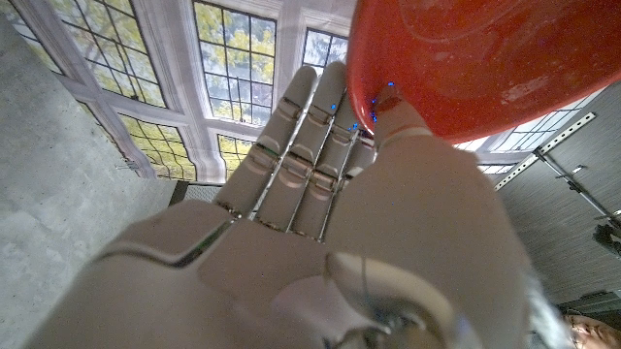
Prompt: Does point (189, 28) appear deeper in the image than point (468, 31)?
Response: yes

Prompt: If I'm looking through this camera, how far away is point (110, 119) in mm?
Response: 638 mm

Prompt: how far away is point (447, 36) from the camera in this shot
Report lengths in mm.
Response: 131 mm

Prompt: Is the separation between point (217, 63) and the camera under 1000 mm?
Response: yes

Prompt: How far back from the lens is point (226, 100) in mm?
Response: 577 mm

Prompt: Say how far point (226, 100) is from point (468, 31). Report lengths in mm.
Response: 567 mm

